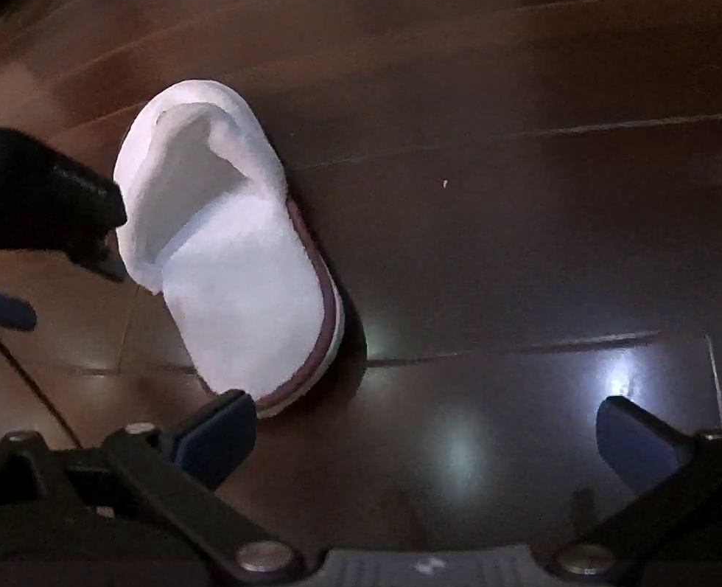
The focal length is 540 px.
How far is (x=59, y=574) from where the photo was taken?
2.03 inches

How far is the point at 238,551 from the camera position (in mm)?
61

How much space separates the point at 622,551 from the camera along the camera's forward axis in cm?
5.6

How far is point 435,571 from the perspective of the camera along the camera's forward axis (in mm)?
56

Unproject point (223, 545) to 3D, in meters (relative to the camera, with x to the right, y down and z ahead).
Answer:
(-0.018, 0.031, 0.062)

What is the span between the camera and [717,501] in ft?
0.213

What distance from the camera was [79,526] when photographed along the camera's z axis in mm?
62

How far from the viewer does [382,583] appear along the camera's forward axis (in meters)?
0.054

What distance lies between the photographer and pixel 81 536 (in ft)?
0.195

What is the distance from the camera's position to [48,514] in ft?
0.207
